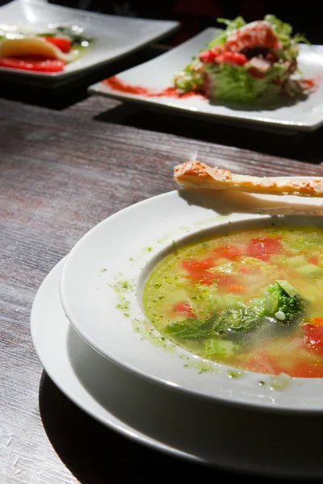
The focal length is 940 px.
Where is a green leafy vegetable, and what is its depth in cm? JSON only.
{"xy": [244, 82], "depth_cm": 92.5}
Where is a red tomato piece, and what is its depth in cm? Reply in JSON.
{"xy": [263, 364], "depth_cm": 53.0}
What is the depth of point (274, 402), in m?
0.48
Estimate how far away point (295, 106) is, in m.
0.92
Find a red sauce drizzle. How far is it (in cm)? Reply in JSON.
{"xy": [147, 91], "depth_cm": 97.5}
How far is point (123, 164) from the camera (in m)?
0.83
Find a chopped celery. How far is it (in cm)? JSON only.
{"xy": [220, 348], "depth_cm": 53.8}
